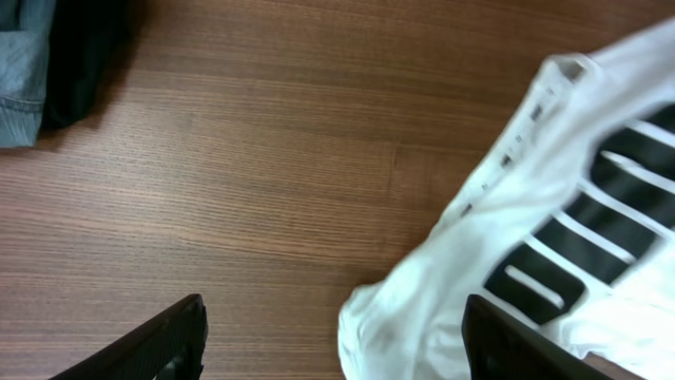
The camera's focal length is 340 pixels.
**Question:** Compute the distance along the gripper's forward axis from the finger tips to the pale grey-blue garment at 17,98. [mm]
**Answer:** About 139 millimeters

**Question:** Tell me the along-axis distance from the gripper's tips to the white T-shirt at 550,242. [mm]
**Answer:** About 169 millimeters

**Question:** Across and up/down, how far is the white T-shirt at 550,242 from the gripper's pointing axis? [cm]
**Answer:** Right: 17.9 centimeters; down: 9.3 centimeters

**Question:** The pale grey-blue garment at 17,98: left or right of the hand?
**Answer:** Left

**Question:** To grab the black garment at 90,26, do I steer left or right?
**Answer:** Left

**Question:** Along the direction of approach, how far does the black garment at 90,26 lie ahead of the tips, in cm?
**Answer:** About 19.2 centimeters

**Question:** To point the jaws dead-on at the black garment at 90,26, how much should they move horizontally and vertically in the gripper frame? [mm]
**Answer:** Left: 173 millimeters; up: 71 millimeters

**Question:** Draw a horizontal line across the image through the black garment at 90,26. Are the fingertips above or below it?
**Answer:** Below

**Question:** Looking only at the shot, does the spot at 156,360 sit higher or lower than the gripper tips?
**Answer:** Lower

